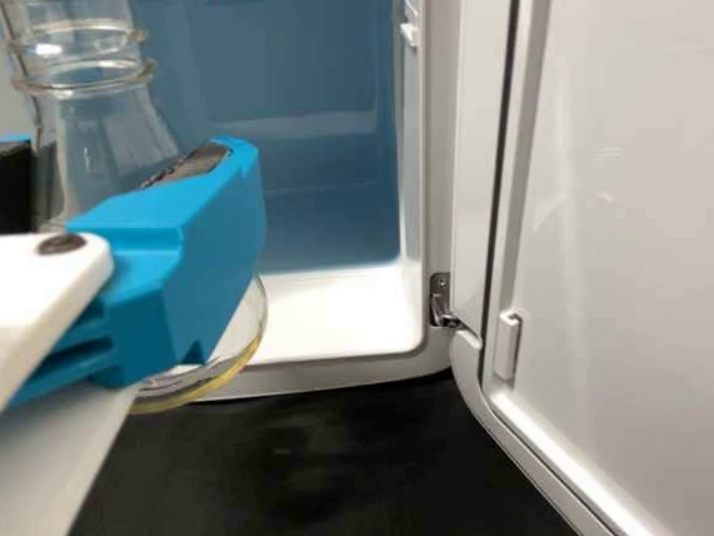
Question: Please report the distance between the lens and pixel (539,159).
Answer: 19.5 cm

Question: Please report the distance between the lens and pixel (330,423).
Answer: 29.5 cm

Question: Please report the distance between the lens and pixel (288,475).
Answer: 27.3 cm

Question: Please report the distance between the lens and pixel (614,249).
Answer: 17.5 cm

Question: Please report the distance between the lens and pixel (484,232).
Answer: 22.9 cm

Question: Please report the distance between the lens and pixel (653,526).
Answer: 19.6 cm

